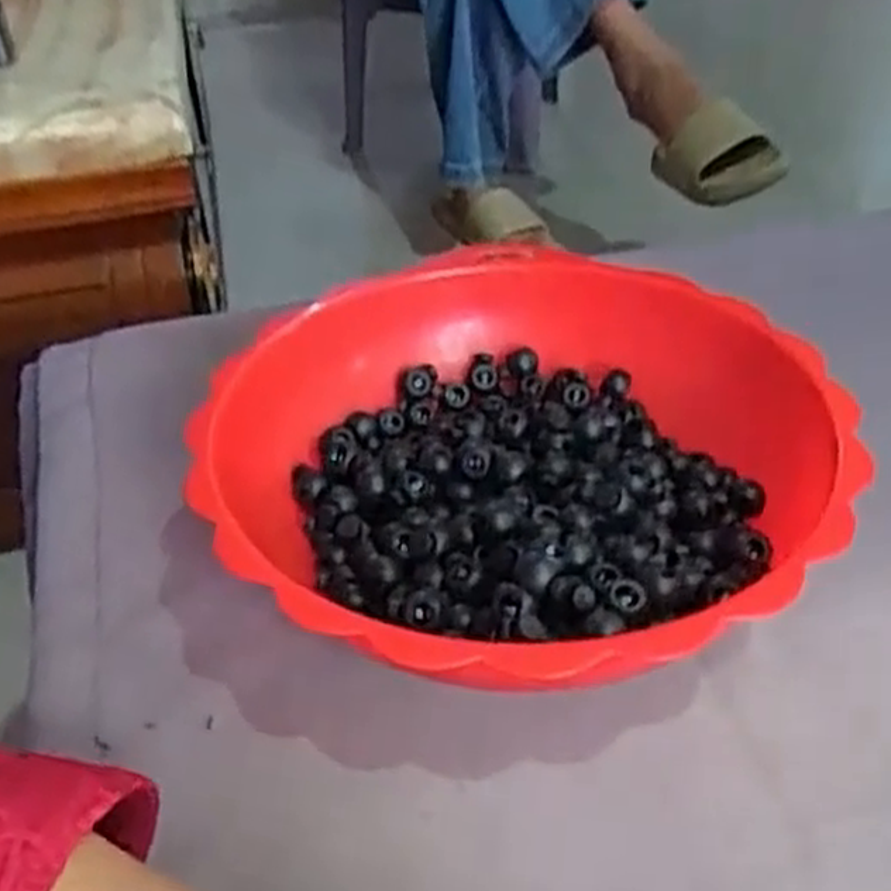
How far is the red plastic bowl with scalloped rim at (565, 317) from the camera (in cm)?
43.9
